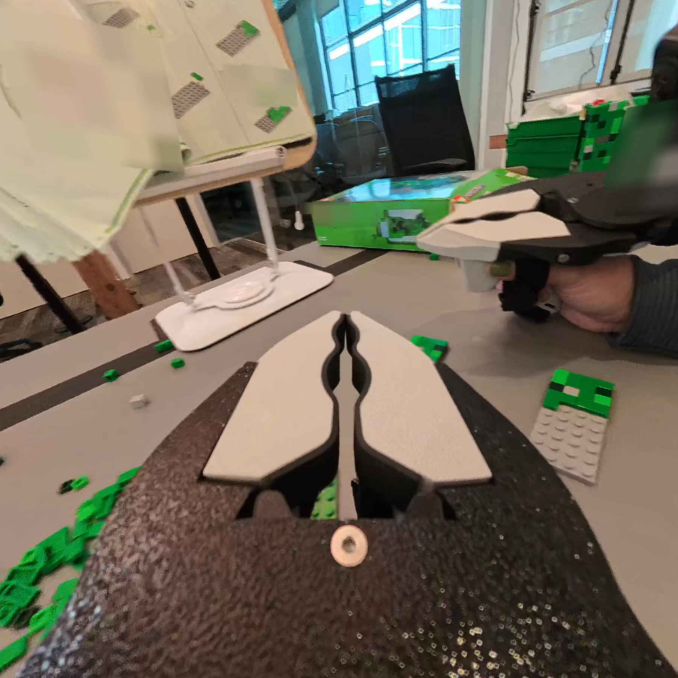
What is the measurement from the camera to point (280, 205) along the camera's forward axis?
280.8cm

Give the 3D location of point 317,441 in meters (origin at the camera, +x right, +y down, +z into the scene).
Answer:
(-0.005, 0.024, 0.071)

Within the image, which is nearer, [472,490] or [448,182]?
[472,490]

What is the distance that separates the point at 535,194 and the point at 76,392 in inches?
18.11

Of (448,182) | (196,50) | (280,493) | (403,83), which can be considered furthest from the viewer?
(403,83)

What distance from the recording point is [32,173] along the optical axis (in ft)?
0.804

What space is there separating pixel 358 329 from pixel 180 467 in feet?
0.228

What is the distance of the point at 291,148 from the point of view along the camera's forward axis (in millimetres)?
389

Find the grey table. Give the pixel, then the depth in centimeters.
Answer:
[395, 287], 38.4 centimeters

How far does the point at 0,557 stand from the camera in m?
0.187

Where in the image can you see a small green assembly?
(430, 345)

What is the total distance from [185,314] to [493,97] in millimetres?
4556

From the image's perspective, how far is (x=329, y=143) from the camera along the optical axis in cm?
354.5

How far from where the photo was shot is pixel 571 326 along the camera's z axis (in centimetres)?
25.6

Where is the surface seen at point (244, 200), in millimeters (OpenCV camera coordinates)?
(-1142, -1701, 3698)

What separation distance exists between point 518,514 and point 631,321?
0.235m

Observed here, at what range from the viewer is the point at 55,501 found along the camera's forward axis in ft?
0.697

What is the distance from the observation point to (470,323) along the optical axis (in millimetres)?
290

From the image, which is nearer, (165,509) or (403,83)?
(165,509)
